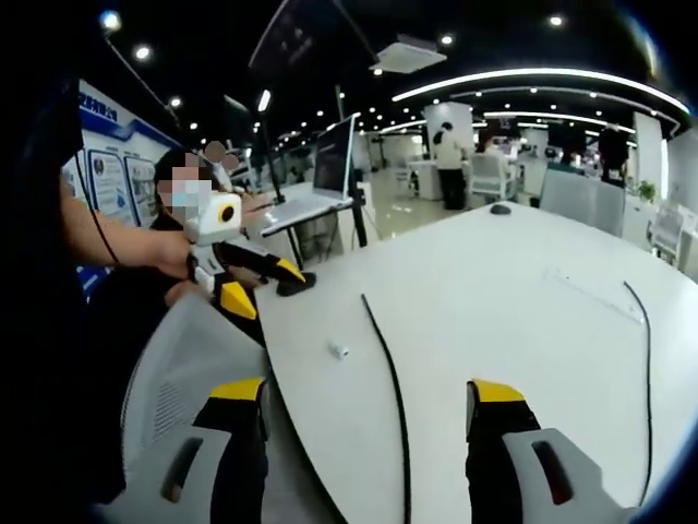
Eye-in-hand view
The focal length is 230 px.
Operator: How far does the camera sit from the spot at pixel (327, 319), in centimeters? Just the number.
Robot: 42.1
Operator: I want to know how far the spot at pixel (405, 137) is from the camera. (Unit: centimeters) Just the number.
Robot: 490.0
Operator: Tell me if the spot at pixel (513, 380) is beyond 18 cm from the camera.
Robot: yes
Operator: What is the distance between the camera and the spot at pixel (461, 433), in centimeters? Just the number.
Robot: 19.2
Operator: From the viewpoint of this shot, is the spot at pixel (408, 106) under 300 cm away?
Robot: no
